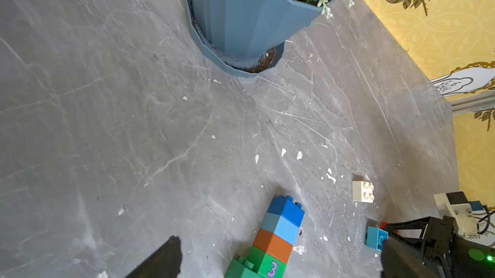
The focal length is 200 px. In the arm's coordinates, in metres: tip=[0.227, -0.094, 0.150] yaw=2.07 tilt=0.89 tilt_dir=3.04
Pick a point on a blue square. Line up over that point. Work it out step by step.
Blue square: at (283, 206)
Spot straight below the gripper: (199, 215)
Error right in the image ≈ 0.086 m
Error up in the image ≈ 0.005 m
Image right, in the arm's axes = (cos(yaw), sin(yaw)) = (cos(2.07), sin(2.07)) = (-0.479, 0.878)
Image up, in the arm's axes = (-sin(yaw), cos(yaw)) = (-0.878, -0.479)
Move = error right * image right + error up * image up = 0.086 * (-0.479, 0.878) + 0.005 * (-0.878, -0.479) = (-0.046, 0.073) m
New position = tip + move = (0.227, -0.094) + (-0.046, 0.073) = (0.181, -0.021) m
Length of the move = sqrt((-0.046)^2 + 0.073^2) = 0.086 m
Already lined up (within 0.02 m)? 0.086 >= 0.02, so no
